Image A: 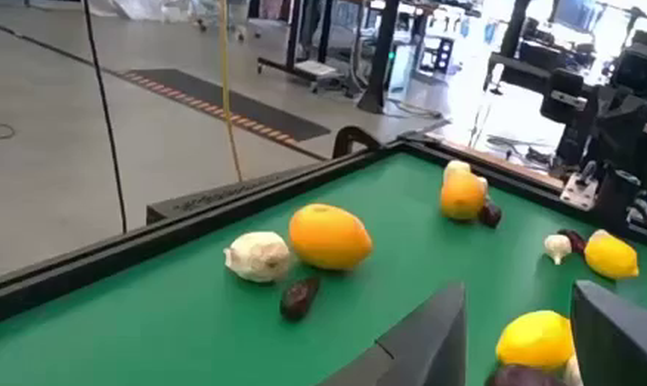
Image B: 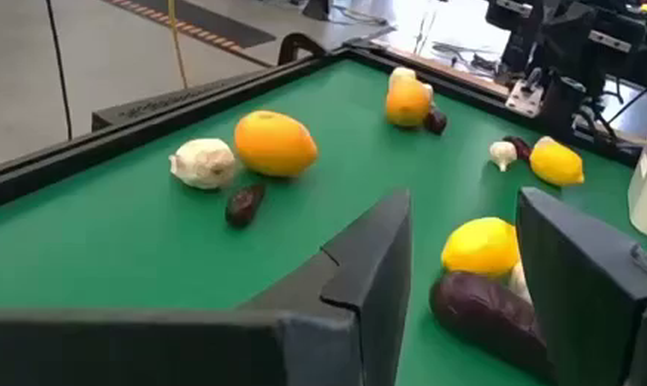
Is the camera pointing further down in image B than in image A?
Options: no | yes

yes

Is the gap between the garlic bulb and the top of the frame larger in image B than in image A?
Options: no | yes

no

